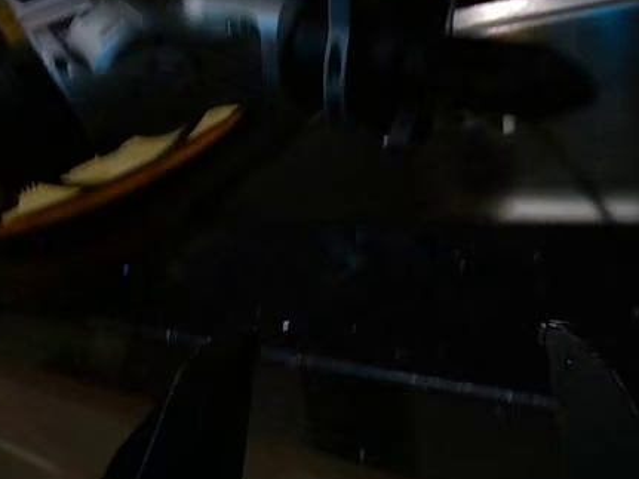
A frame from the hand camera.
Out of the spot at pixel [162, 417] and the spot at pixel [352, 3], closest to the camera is the spot at pixel [162, 417].
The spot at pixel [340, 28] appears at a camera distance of 23 cm.
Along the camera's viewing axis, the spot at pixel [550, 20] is 46 cm out.
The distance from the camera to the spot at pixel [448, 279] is 18 cm.
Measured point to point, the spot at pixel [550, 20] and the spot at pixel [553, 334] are 43 cm apart.
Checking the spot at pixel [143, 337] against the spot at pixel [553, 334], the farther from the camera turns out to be the spot at pixel [143, 337].
